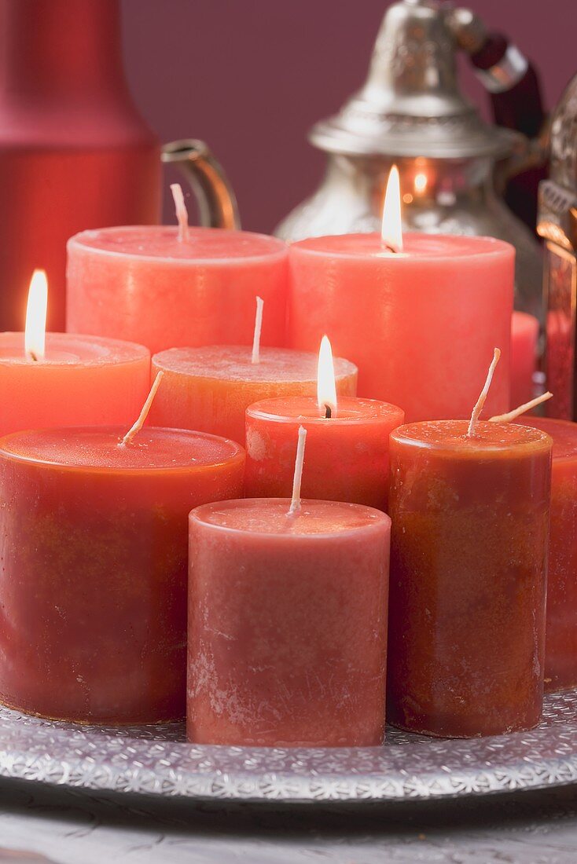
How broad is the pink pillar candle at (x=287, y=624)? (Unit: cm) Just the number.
6.2
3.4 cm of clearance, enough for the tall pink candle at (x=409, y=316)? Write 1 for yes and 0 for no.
0
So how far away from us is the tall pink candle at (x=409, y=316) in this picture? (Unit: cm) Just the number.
81.1
